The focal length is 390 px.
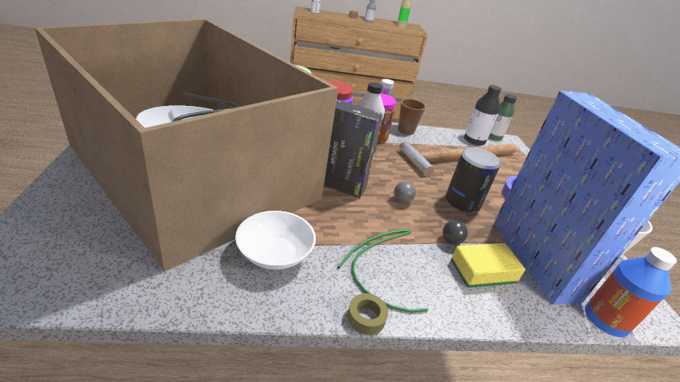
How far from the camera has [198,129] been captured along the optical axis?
468mm

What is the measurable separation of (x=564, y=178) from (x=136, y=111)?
2.625 ft

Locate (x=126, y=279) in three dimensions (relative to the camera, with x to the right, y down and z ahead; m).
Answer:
(-0.290, 0.120, 0.529)

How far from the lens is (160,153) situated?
44.8 centimetres

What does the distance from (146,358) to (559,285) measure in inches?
46.41

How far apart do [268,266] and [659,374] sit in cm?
165.7

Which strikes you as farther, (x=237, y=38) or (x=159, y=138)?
(x=237, y=38)

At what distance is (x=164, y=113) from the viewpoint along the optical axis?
27.11 inches

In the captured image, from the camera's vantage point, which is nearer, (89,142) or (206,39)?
(89,142)

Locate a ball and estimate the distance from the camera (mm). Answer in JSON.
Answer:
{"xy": [454, 232], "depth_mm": 658}

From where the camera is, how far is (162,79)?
80.8 centimetres

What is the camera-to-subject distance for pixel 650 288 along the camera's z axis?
1.697ft

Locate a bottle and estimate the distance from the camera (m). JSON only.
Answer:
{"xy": [483, 117], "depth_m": 0.978}

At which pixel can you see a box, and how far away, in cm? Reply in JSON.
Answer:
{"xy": [584, 194], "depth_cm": 54.7}

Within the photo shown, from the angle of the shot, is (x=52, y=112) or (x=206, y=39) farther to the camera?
(x=52, y=112)

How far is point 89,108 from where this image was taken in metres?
0.544

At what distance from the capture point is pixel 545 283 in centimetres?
61.8

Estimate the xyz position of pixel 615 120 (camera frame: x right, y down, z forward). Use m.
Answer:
(0.369, -0.094, 0.521)

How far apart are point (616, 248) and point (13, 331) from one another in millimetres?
777

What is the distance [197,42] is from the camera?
0.819 metres
